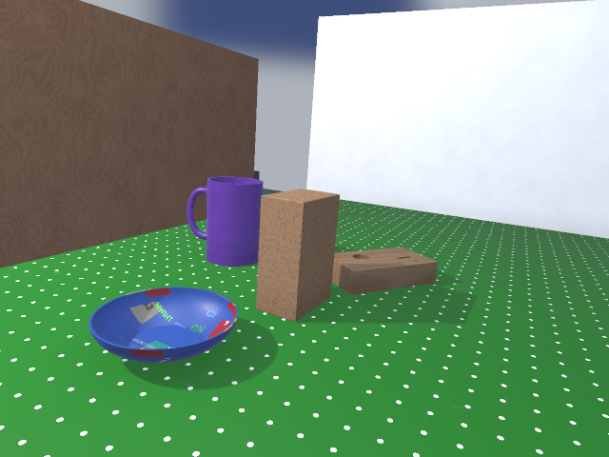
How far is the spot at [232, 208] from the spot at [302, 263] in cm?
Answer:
18.0
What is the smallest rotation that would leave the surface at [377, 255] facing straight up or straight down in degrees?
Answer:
0
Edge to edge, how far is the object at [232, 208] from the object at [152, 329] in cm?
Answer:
15.6
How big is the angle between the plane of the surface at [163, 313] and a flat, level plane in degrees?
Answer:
34
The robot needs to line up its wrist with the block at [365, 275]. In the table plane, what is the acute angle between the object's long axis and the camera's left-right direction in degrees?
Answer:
27
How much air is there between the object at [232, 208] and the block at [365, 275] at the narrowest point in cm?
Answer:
9.9
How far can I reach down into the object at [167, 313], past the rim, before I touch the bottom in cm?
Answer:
2.7
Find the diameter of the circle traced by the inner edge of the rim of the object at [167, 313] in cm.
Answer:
11.5
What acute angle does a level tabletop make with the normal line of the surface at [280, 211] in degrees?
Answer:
0
